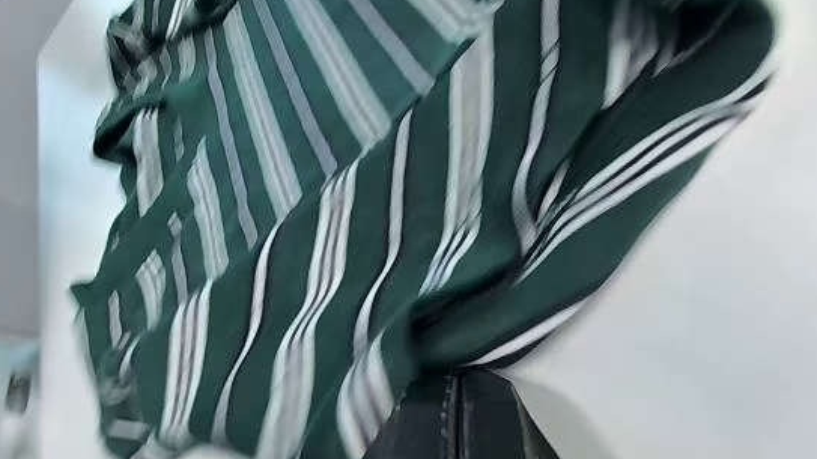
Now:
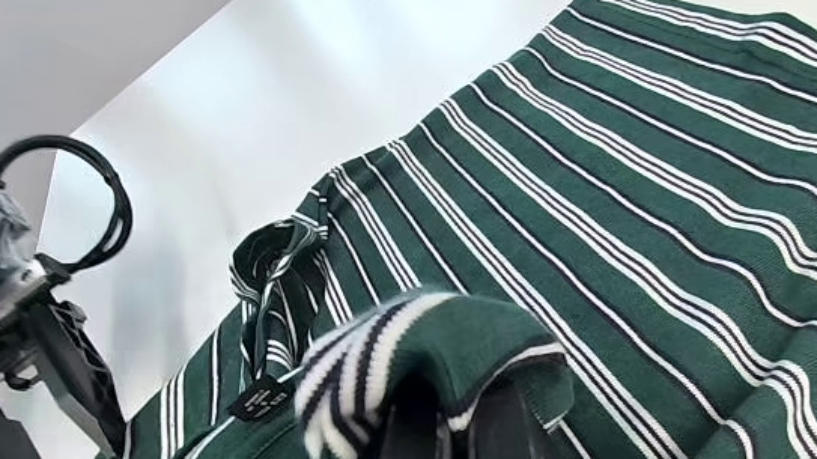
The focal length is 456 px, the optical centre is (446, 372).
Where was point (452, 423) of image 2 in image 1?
moved
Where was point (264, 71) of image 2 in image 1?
out of view
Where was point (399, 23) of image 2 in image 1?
out of view
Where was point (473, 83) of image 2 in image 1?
out of view
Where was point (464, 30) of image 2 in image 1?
out of view
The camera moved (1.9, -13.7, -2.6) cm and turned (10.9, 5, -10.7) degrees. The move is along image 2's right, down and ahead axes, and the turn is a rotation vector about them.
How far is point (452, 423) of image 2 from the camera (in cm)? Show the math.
Same point in image 1: it moved, so can't triangulate
Estimated depth ≈ 7.1 cm
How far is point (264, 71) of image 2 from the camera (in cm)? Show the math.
Same point in image 1: out of view, so can't triangulate
Estimated depth ≈ 47.0 cm
